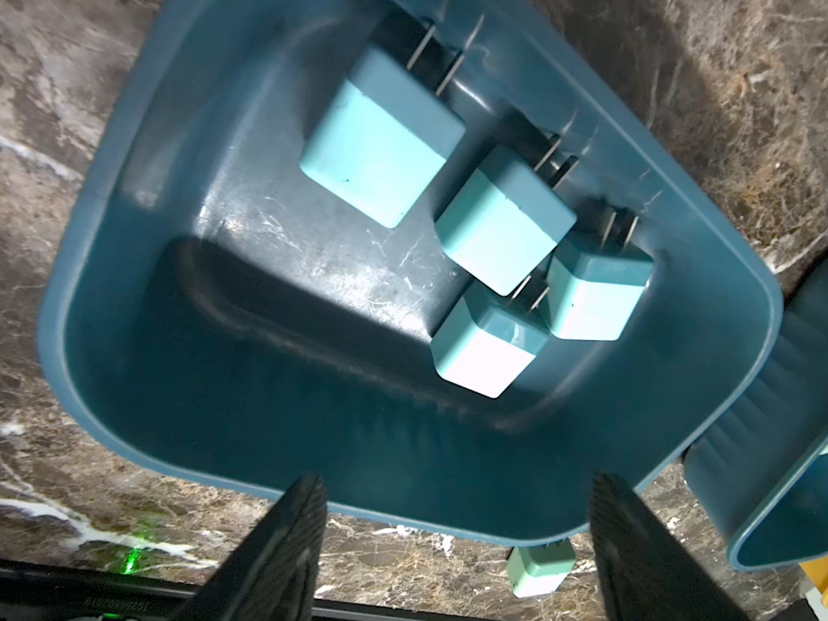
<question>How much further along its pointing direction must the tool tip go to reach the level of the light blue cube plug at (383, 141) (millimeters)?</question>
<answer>About 73 mm</answer>
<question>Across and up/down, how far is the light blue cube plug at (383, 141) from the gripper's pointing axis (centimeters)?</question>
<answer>2.3 cm to the left, then 6.2 cm up</answer>
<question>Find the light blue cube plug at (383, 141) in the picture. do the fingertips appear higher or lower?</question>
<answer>Lower</answer>
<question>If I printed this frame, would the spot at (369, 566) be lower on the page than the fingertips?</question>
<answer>Yes</answer>
